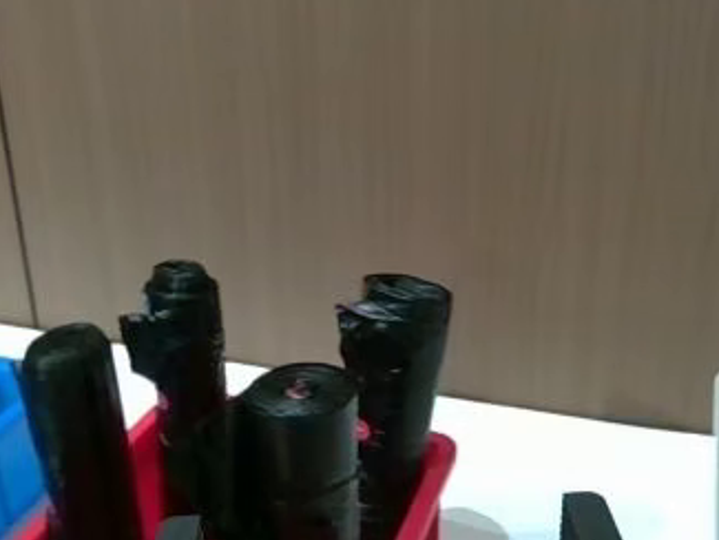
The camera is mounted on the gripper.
the point at (496, 89) observed depth: 22.1 inches
camera depth of the point at (691, 262): 22.1 inches
camera-to-point at (463, 40) distance: 21.9 inches
nearer of the point at (200, 1) and the point at (122, 496): the point at (122, 496)
the point at (189, 284) depth: 17.8 inches
the point at (215, 18) depth value: 23.9 inches
distance the point at (200, 1) to the point at (496, 89): 8.6 inches
